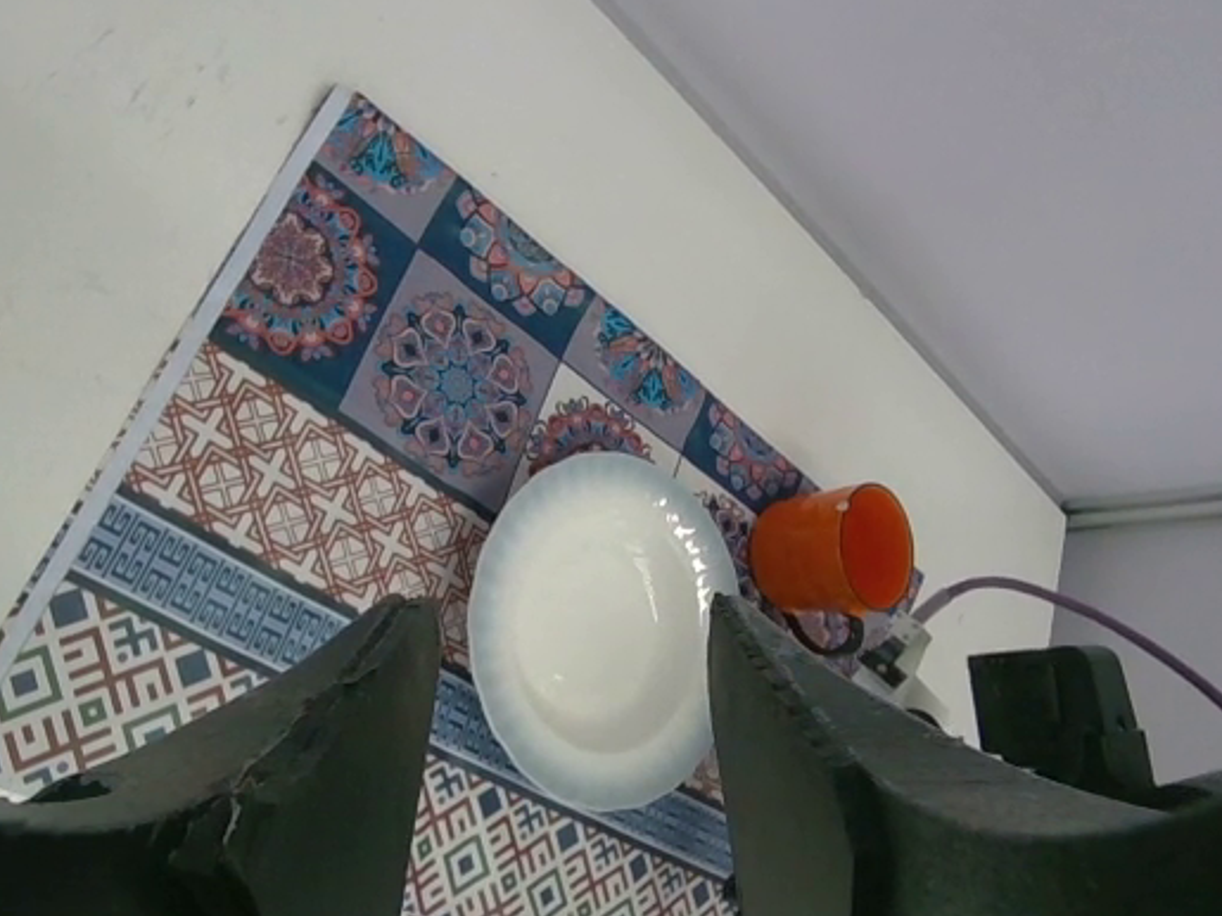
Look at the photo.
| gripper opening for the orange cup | 0.081 m. |
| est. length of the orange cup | 0.117 m. |
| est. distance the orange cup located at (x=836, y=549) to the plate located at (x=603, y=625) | 0.168 m. |
